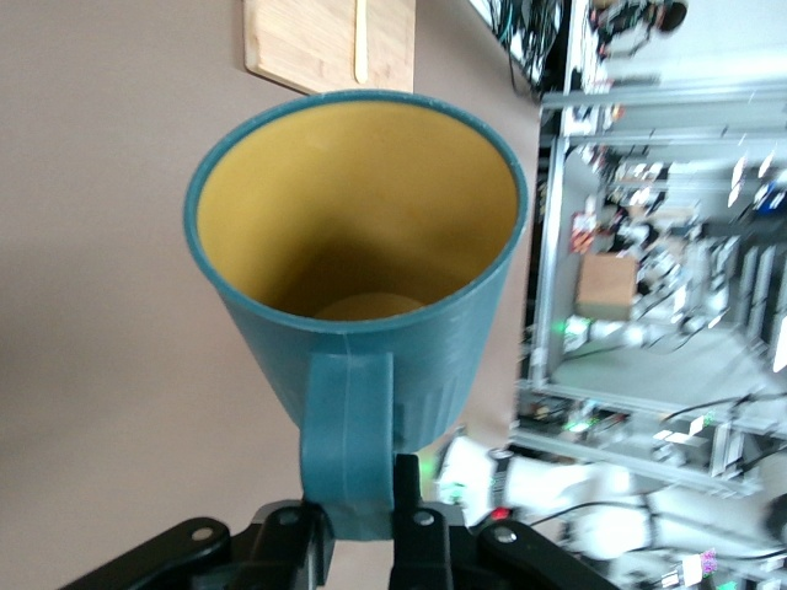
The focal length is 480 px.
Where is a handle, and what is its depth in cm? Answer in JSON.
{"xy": [348, 449], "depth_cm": 9.0}
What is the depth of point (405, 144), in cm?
13.5
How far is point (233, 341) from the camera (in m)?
0.470
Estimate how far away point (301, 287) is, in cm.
16.9
